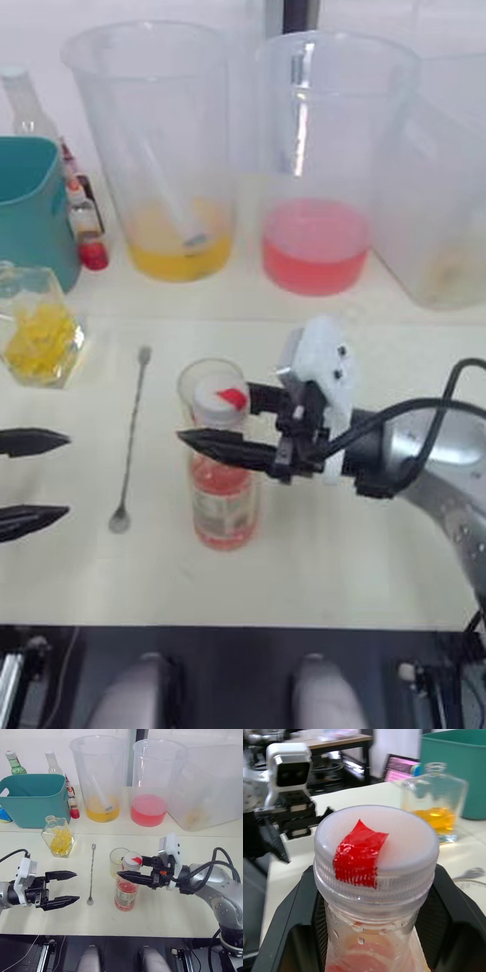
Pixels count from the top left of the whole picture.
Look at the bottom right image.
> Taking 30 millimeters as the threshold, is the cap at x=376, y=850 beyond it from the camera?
Yes.
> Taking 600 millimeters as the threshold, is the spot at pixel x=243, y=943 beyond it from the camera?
Yes.
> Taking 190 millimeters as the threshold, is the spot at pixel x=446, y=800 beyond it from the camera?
Yes.
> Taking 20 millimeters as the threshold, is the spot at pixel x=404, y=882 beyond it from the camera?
Yes.
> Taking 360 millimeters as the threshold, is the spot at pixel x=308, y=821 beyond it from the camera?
No.
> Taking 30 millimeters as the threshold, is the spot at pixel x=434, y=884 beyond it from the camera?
Yes.
